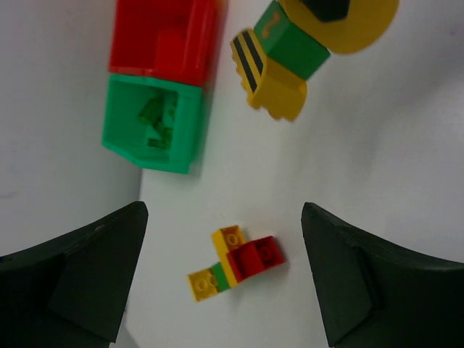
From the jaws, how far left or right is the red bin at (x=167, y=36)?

left: 10.6 cm

